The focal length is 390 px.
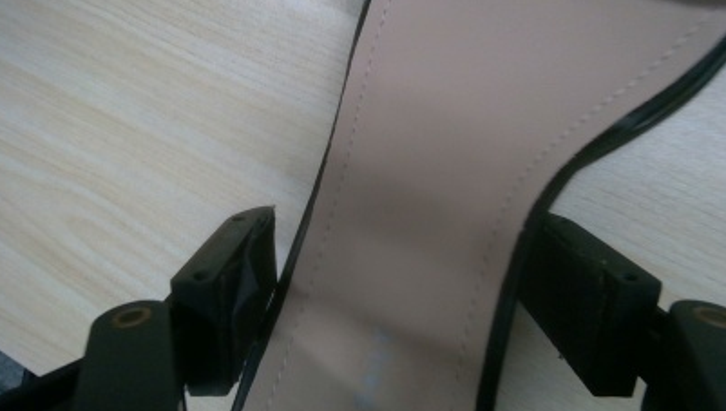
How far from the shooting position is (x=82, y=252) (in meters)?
0.143

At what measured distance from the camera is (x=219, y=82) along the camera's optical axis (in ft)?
0.406

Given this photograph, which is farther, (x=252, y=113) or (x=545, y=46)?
(x=252, y=113)

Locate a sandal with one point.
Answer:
(429, 198)

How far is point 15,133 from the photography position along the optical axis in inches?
5.68

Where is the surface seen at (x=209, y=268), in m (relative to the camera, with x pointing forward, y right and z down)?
(0.068, -0.027, 0.011)

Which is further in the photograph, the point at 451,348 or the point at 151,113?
the point at 151,113

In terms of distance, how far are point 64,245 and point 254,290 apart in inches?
4.36

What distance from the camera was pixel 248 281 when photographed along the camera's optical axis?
7.7cm

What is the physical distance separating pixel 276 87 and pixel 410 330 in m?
0.080

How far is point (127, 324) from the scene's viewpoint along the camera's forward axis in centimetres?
6.1

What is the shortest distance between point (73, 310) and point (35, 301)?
18 millimetres

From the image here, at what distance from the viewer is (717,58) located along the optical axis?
9.1cm

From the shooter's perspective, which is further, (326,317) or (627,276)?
(326,317)

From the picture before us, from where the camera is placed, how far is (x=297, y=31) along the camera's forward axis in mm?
116

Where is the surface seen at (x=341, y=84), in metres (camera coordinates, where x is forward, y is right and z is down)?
(0.115, -0.006, -0.035)

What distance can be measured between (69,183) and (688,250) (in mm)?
195

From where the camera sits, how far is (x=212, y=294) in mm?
65
